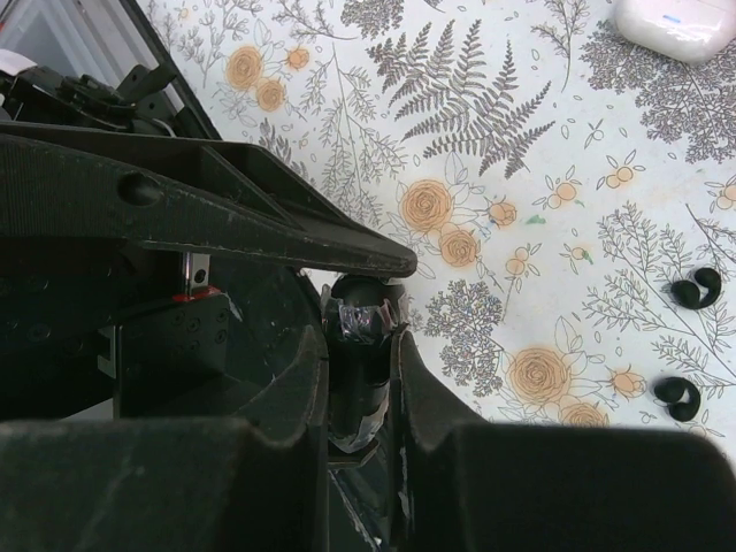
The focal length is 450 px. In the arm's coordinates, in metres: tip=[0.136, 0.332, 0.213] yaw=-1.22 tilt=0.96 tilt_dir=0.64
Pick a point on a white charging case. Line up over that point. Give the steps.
White charging case: at (688, 31)
Going straight down, the gripper lands at: (468, 315)
Gap right in the picture ≈ 0.132 m
Gap up in the picture ≈ 0.170 m
Picture right, in the arm's axes = (cos(yaw), sin(yaw)) = (cos(-1.22), sin(-1.22)) = (0.344, -0.939)
Picture up, in the arm's axes = (-sin(yaw), cos(yaw)) = (0.939, 0.344)
Move = gap right × picture right + gap up × picture up = 0.132 × (0.344, -0.939) + 0.170 × (0.939, 0.344) = (0.205, -0.065) m
New position = tip + move = (0.136, 0.332) + (0.205, -0.065) = (0.341, 0.267) m
Length of the move = √(0.205² + (-0.065)²) = 0.215 m
Lined up already (within 0.02 m)? 0.215 ≥ 0.02, so no
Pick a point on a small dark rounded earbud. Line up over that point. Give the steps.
Small dark rounded earbud: at (671, 390)
Going straight down, the gripper lands at: (468, 315)
Gap right in the picture ≈ 0.125 m
Gap up in the picture ≈ -0.043 m
Picture right, in the arm's axes = (cos(yaw), sin(yaw)) = (cos(-1.22), sin(-1.22)) = (0.344, -0.939)
Picture up, in the arm's axes = (-sin(yaw), cos(yaw)) = (0.939, 0.344)
Move = gap right × picture right + gap up × picture up = 0.125 × (0.344, -0.939) + (-0.043) × (0.939, 0.344) = (0.003, -0.132) m
New position = tip + move = (0.136, 0.332) + (0.003, -0.132) = (0.139, 0.200) m
Length of the move = √(0.003² + (-0.132)²) = 0.132 m
Lined up already (within 0.02 m)? 0.132 ≥ 0.02, so no
